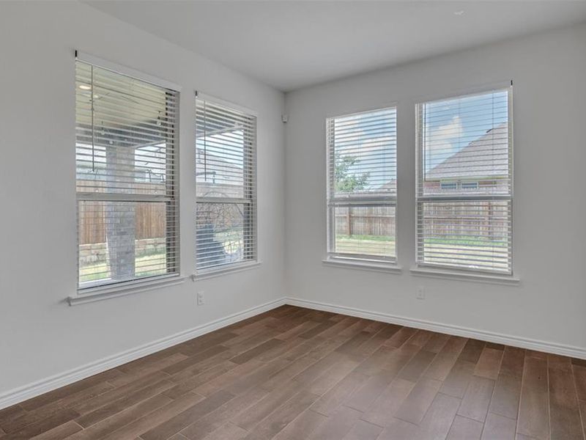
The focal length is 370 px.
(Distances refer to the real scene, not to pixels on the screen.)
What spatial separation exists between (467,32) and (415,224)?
177cm

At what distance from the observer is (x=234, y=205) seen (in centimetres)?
404

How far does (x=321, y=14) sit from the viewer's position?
9.19 feet

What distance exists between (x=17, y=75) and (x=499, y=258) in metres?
3.95

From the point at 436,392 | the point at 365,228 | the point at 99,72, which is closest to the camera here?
the point at 436,392

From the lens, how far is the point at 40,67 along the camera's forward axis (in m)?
2.51

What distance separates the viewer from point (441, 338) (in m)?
3.43

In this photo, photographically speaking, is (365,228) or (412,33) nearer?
(412,33)

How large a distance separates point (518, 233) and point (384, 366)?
1.67 meters

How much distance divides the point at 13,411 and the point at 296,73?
3707 mm

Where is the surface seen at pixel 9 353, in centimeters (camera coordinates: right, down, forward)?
(-178, 84, 237)

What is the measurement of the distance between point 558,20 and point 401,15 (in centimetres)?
128

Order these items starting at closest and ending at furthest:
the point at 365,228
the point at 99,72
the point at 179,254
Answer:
the point at 99,72, the point at 179,254, the point at 365,228

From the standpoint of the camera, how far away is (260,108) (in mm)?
4305

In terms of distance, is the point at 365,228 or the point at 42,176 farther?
the point at 365,228

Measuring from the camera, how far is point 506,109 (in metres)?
3.23

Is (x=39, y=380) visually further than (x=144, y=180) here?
No

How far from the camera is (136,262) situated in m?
3.11

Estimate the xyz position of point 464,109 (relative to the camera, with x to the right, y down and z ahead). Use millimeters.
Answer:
(1641, -1053, 3446)

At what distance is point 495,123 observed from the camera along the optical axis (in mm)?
3284

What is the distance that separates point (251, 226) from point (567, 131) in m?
3.14

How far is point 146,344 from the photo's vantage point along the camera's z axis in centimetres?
316

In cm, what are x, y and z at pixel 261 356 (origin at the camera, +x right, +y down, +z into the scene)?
(-26, 115, 309)
